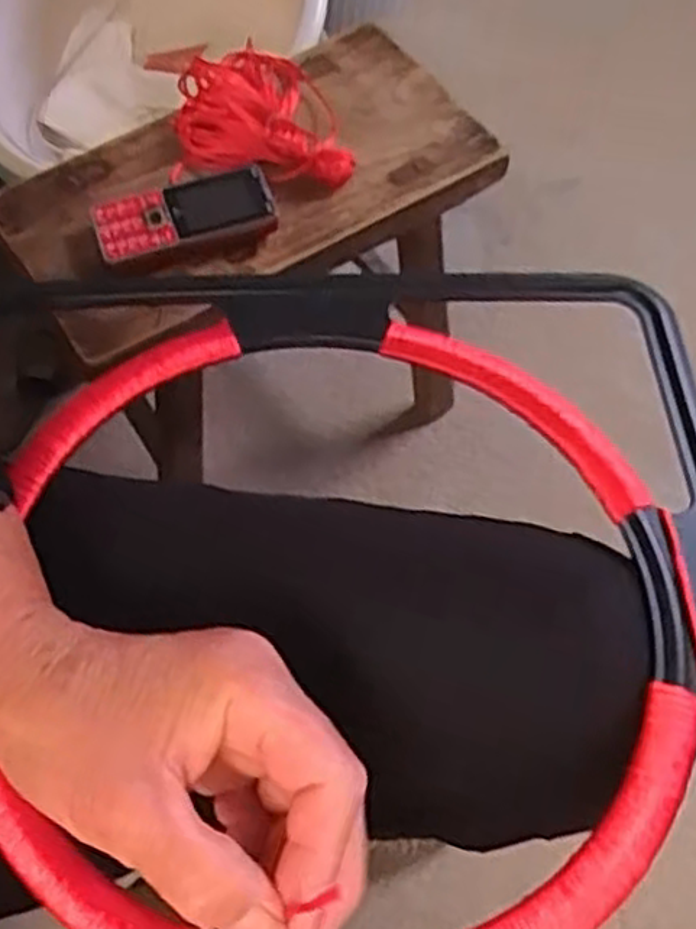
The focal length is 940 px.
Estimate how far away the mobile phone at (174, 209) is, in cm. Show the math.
Edges: (96, 238), (272, 195)
Actual size parallel to the image plane: about 13.4 cm
Apparent size = sqrt((272 - 96)^2 + (238 - 195)^2) = 181 px
Depth = focal length * actual size / apparent size = 940 * 13.4 / 181 = 69.6 cm
